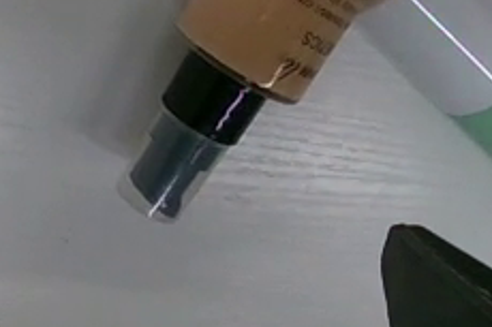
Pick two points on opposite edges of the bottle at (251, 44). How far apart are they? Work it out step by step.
Physical span ≈ 3.4 cm
Edge pixels: (184, 7), (311, 78)
Span in the image = √((311 − 184)² + (78 − 7)²) = 145 px
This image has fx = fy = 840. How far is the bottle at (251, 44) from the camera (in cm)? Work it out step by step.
Depth = focal length × physical span / span in the image = 840 × 3.4 / 145 = 19.7 cm
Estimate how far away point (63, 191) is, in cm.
23.3
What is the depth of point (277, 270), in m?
0.261
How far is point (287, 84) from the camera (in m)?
0.199
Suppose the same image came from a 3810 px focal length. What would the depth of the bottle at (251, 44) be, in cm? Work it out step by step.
Depth = focal length × physical span / span in the image = 3810 × 3.4 / 145 = 89.3 cm
